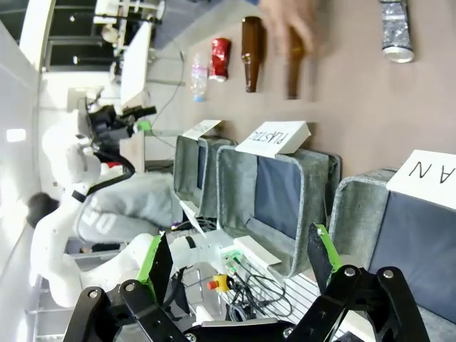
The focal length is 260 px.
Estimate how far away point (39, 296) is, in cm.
283.9
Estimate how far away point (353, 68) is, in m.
0.389
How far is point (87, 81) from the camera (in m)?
4.706
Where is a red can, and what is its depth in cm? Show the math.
Location: (221, 44)
Endpoints: (211, 58), (229, 60)
Apparent size = √((229 - 211)² + (60 - 58)²) = 18 px
True size ≈ 5.3 cm
Depth = focal length · true size / apparent size = 260 · 5.3 / 18 = 76.6 cm
